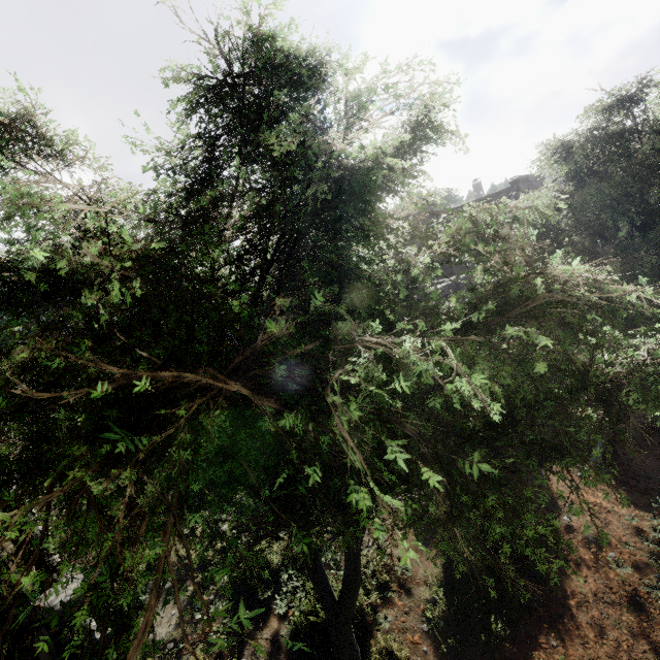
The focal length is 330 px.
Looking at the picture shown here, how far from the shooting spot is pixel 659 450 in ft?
27.8

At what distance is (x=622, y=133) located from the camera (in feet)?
21.7

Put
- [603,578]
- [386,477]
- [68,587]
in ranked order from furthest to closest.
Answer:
[603,578]
[68,587]
[386,477]

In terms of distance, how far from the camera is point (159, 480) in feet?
3.59

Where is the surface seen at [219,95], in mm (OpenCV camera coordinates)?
(-1077, -2279, 3205)

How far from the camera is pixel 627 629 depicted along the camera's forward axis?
216 inches

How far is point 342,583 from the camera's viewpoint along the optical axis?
5332 mm

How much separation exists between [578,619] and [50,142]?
10.5 metres

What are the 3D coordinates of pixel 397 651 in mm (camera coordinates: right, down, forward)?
(1186, 5639, 5793)

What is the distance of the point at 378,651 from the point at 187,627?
13.2 feet

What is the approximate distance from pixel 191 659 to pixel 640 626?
793cm

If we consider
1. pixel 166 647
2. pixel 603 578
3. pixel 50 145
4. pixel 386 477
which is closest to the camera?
pixel 386 477

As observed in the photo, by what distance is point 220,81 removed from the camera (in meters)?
3.13

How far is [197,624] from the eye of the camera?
691 centimetres

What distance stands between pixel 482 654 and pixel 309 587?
3316mm

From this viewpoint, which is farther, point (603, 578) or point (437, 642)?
point (603, 578)

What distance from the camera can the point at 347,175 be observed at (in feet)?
10.1

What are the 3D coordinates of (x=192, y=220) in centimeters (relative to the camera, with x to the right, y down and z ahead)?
(-146, -116, 350)

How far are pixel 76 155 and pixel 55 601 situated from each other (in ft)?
22.6

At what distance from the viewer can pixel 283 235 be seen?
12.4 feet

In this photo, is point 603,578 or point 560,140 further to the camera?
point 560,140

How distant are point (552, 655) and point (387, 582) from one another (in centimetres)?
287

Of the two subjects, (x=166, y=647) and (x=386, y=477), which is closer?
(x=386, y=477)
